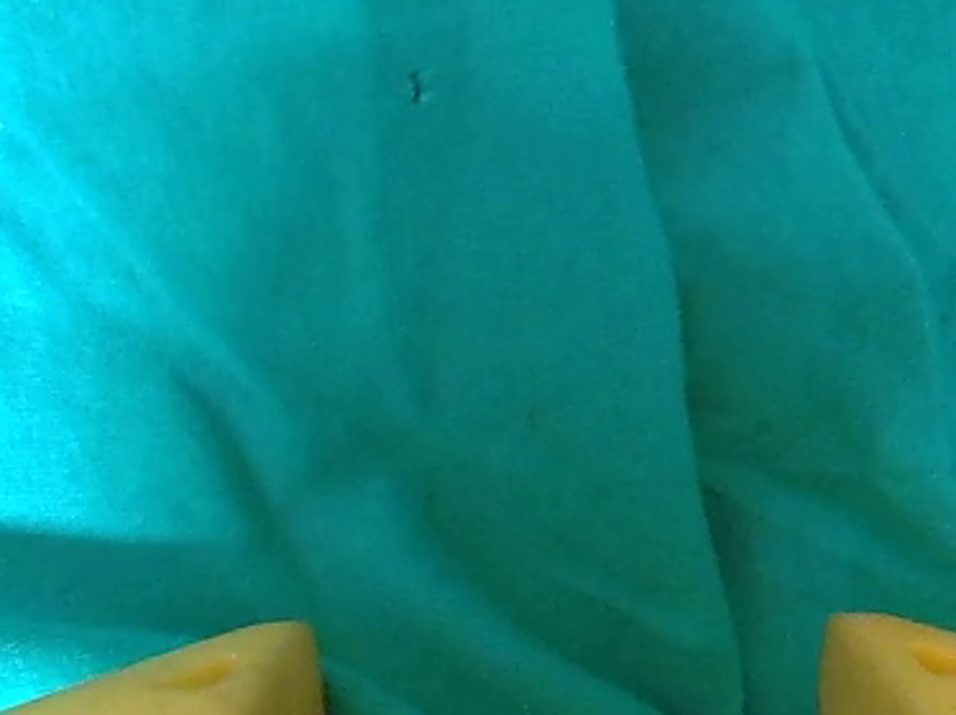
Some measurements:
Before approaching the cloth at (407,164), the arm must first move 17 millimetres left and 38 millimetres up.
The depth of the cloth at (407,164) is 108 millimetres.
